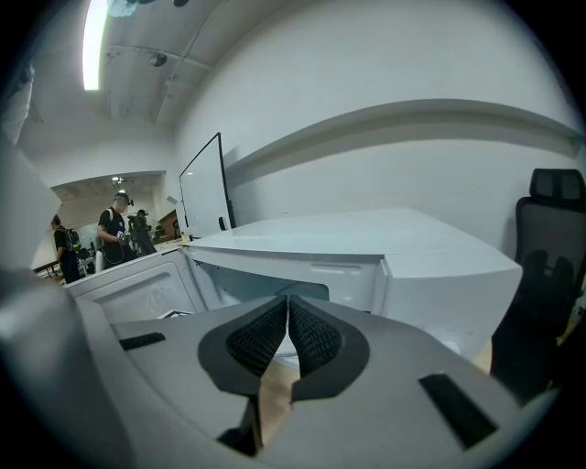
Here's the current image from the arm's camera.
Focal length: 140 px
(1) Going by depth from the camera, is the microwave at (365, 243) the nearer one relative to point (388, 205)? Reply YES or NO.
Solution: YES
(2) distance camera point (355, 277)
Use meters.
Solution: roughly 0.10 meters
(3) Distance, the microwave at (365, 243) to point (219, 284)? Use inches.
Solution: roughly 14 inches
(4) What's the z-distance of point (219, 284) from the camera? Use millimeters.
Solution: roughly 318 millimeters
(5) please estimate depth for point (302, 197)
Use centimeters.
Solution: roughly 94 centimeters
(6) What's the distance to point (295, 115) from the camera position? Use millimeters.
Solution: roughly 670 millimeters
